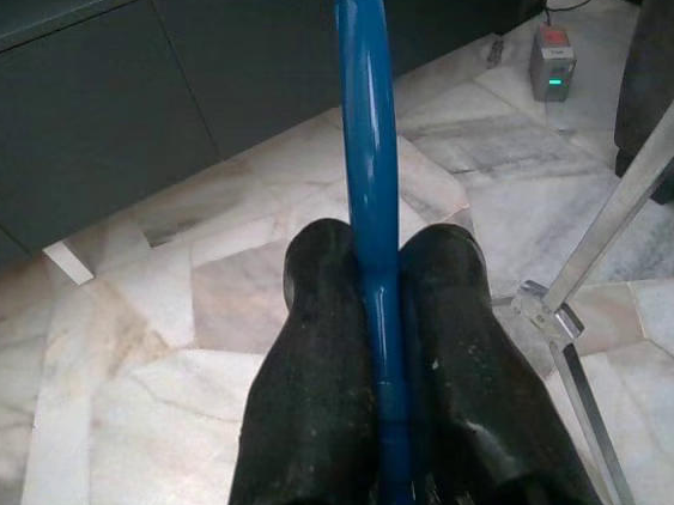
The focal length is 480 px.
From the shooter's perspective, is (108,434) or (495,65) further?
(495,65)

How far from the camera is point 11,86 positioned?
0.610 metres

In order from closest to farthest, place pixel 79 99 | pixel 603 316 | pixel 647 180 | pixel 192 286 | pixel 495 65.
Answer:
pixel 647 180 < pixel 79 99 < pixel 603 316 < pixel 192 286 < pixel 495 65

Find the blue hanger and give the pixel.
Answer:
(363,98)

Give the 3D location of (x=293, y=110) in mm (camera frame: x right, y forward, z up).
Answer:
(-76, 861, 255)

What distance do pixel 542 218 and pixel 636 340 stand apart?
275mm

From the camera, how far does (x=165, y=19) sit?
25.60 inches

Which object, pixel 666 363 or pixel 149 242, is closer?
pixel 666 363

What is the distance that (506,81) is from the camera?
3.848ft

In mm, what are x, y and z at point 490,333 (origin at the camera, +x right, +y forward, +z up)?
(22, 67, -11)

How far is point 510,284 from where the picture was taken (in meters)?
0.860

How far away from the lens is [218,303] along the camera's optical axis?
0.931 meters

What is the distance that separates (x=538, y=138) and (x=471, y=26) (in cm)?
29.2

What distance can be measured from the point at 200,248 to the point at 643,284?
0.848 meters

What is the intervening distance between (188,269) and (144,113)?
1.185 feet

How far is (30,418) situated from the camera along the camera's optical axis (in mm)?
852

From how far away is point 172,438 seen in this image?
31.16 inches

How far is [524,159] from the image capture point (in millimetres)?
1022
